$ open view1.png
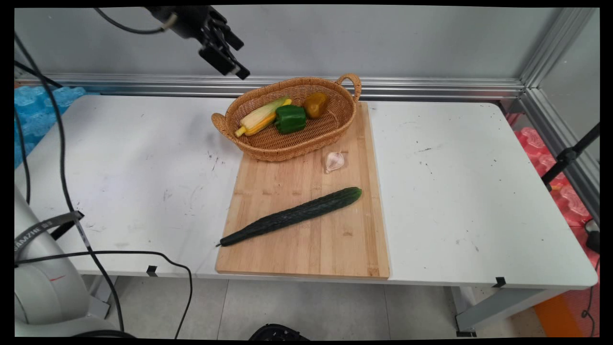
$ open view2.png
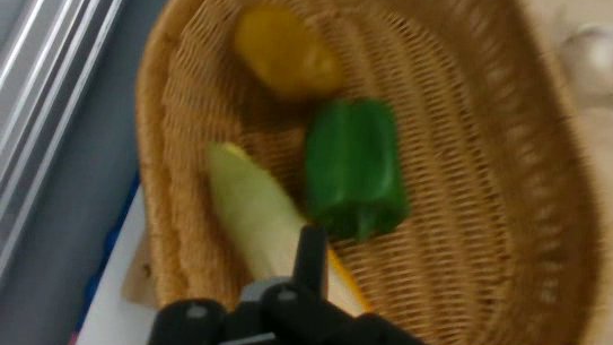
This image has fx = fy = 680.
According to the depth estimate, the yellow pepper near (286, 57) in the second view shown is 46.4 cm from the camera.
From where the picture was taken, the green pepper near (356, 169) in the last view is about 41.6 cm away.
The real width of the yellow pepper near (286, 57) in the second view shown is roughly 5.4 cm.
